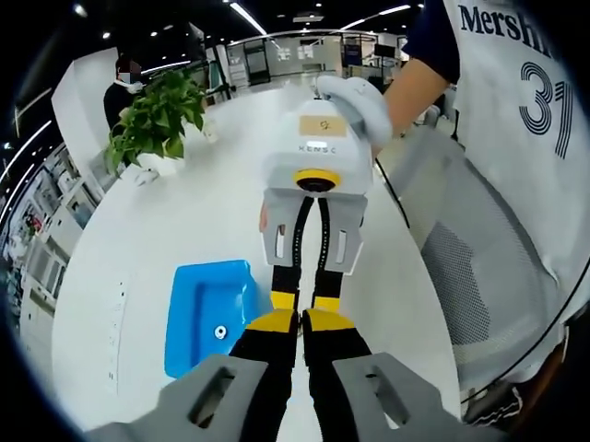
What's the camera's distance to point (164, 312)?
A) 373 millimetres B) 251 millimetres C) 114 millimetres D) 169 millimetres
B)
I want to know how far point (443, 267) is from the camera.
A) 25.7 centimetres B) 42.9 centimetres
A)
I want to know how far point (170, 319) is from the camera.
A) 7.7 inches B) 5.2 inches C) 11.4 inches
A)
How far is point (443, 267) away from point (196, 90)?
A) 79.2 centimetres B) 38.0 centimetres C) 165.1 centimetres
A)
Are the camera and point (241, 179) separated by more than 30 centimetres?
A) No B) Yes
B)
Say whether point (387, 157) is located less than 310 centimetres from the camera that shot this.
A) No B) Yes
B)
